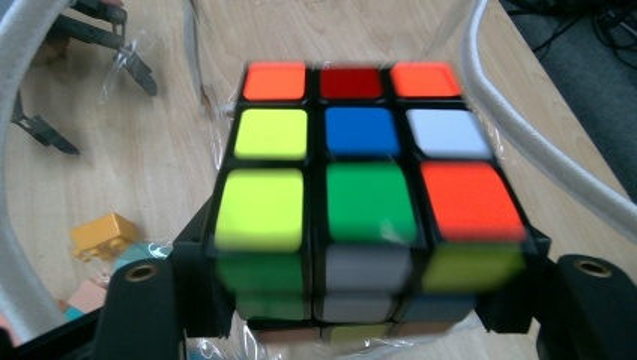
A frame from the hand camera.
**Looking at this photo, what's the depth of the spot at column 537, row 78 (meters)?**
Somewhere near 0.379 m.

**How far is the spot at column 350, row 33 from me, looking through this camera (meters)?**
Looks like 0.368 m.

**Please tell me the depth of the spot at column 170, row 78 as seen from the camera. I need it in meters.**
The depth is 0.320 m.

**quick q: the spot at column 505, row 90 under 0.2 m from the cam? Return a boolean.**
false

**Depth of the spot at column 98, row 261 from the viewer (meters)?**
It's 0.255 m away.

**Is it more than 0.8 m from the camera to the spot at column 169, row 42? Return a boolean.**
false

